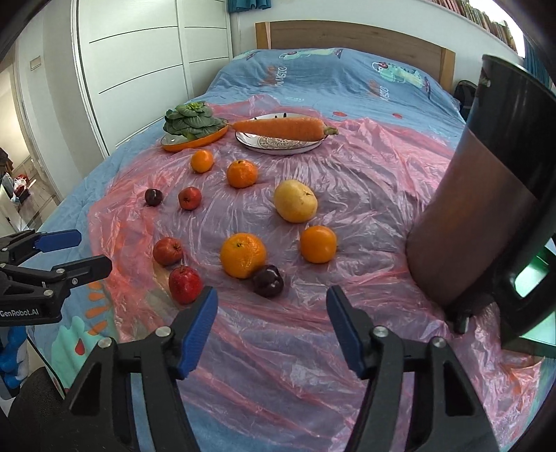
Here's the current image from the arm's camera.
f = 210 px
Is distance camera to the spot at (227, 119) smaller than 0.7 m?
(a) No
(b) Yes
b
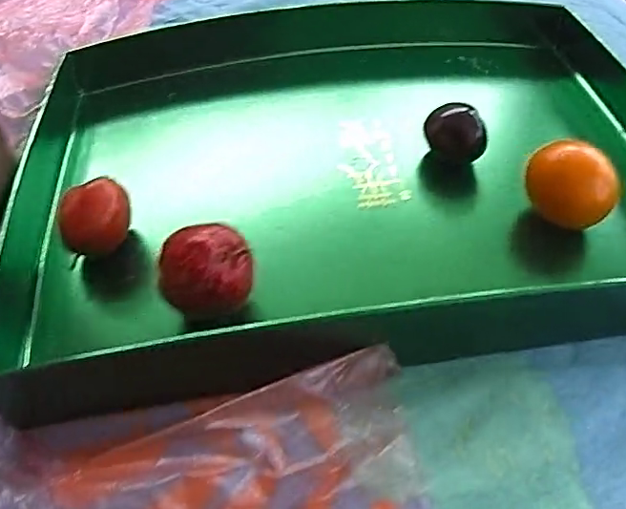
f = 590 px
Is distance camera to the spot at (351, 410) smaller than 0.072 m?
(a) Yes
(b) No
b
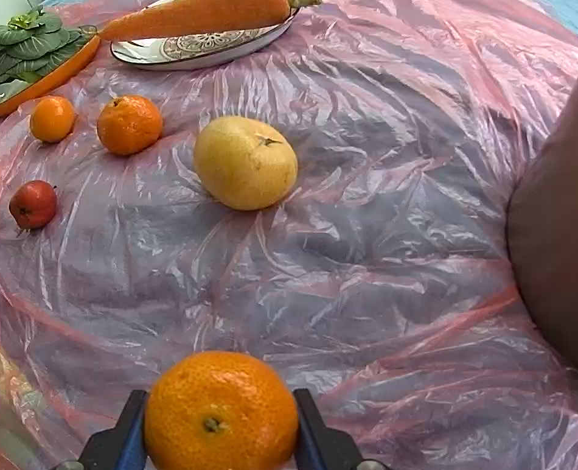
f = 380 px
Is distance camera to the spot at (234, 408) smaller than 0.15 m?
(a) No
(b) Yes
b
